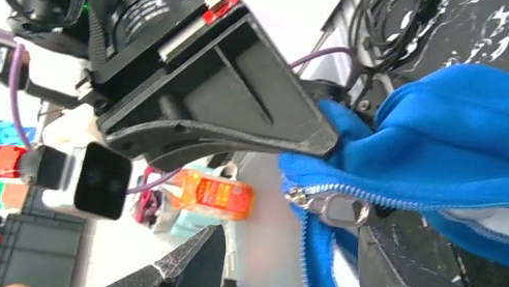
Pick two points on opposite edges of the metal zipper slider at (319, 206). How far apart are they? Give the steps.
Physical size ≈ 3.8 cm
Opposite edges: (290, 202), (369, 215)
Apparent size = sqrt((369 - 290)^2 + (215 - 202)^2) = 80 px
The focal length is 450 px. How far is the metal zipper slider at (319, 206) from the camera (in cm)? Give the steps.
Depth = focal length * physical size / apparent size = 450 * 3.8 / 80 = 21.4 cm
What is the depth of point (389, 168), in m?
0.217
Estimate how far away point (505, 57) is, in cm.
44.9
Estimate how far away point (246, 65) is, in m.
0.229
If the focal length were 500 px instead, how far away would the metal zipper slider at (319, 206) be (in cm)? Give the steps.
Depth = focal length * physical size / apparent size = 500 * 3.8 / 80 = 23.8 cm
